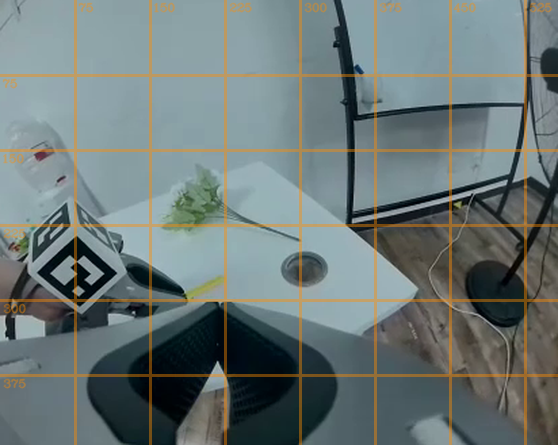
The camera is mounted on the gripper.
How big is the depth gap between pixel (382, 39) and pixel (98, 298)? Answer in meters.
about 0.388 m
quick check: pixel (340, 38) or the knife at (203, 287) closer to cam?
the knife at (203, 287)
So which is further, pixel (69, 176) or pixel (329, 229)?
pixel (69, 176)
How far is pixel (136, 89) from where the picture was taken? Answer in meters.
about 0.721 m
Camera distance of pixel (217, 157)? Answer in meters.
about 1.005 m
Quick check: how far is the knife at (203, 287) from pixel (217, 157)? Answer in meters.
about 0.870 m
